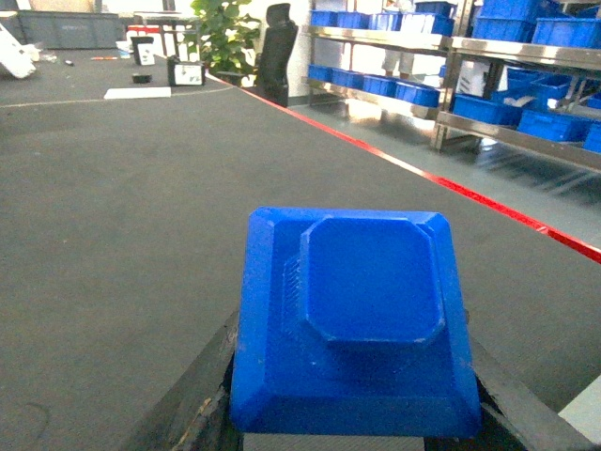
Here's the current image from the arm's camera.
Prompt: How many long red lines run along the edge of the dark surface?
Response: One red line

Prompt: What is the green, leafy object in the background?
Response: It is a plant.

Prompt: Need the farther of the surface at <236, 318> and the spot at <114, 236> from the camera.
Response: The farther one is the spot at <114, 236>.

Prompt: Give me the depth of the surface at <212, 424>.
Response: It's roughly 2.4 inches from the lens.

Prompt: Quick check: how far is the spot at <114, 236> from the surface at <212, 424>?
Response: They're about 21.3 inches apart.

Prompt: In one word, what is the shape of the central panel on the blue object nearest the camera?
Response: Octagonal

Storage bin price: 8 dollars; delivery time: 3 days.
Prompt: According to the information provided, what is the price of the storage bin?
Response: 8 dollars

